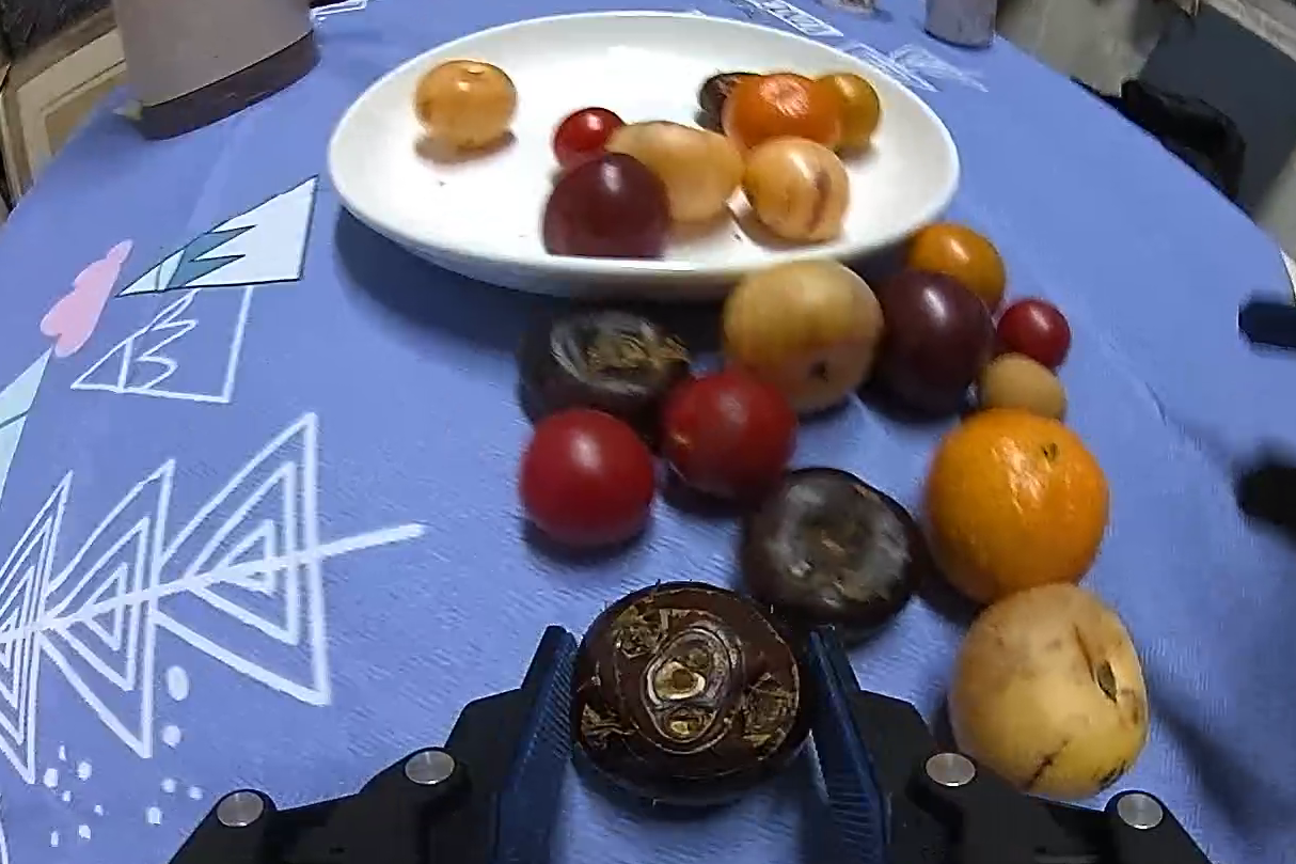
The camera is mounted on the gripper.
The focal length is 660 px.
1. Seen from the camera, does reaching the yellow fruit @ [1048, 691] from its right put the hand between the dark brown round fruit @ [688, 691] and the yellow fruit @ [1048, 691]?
no
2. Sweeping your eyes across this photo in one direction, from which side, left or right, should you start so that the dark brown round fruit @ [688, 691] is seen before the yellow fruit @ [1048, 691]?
left
